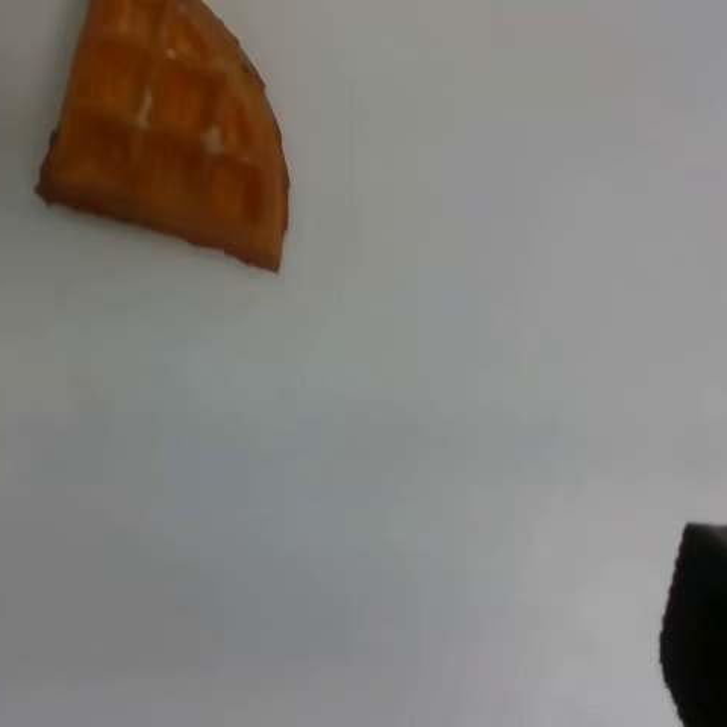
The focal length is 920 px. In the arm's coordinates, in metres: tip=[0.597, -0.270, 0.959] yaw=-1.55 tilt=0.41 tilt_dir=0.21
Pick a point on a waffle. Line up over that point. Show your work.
Waffle: pixel (167, 144)
Where the gripper would land: (335, 450)
Gap right in the picture ≈ -0.053 m
Gap up in the picture ≈ 0.101 m
Picture right, in the arm's axes = (cos(yaw), sin(yaw)) = (cos(-1.55), sin(-1.55)) = (0.021, -1.000)
Picture up, in the arm's axes = (-sin(yaw), cos(yaw)) = (1.000, 0.021)
Move = gap right * picture right + gap up * picture up = -0.053 * (0.021, -1.000) + 0.101 * (1.000, 0.021) = (0.100, 0.055) m
Goal = tip + move = (0.597, -0.270) + (0.100, 0.055) = (0.697, -0.215) m
Distance to move = sqrt(0.100^2 + 0.055^2) = 0.114 m
Lined up before the move (within 0.02 m)? 0.114 >= 0.02, so no
